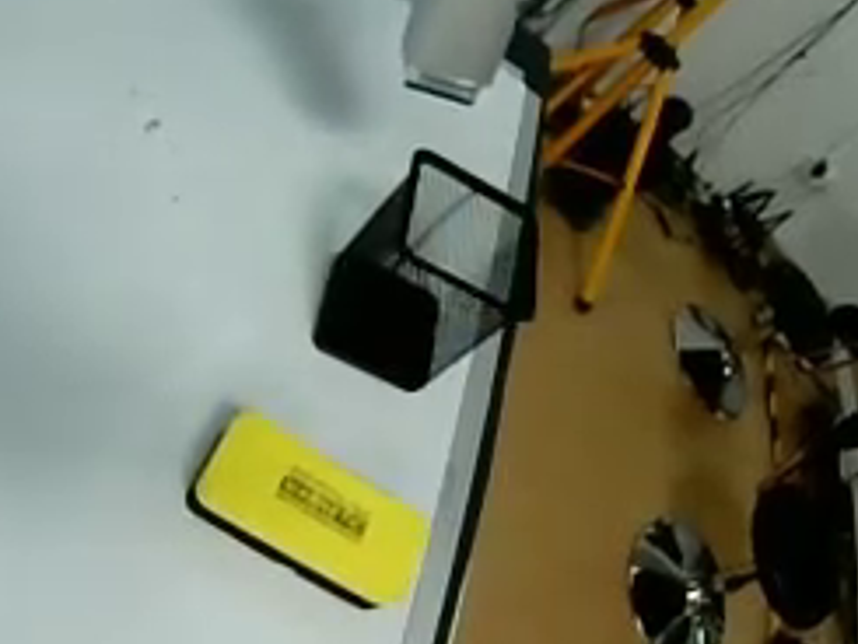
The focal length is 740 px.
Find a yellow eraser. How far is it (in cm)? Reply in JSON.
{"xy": [267, 491], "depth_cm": 33.1}
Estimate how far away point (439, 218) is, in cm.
39.6
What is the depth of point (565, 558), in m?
1.449
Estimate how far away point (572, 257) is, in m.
1.927
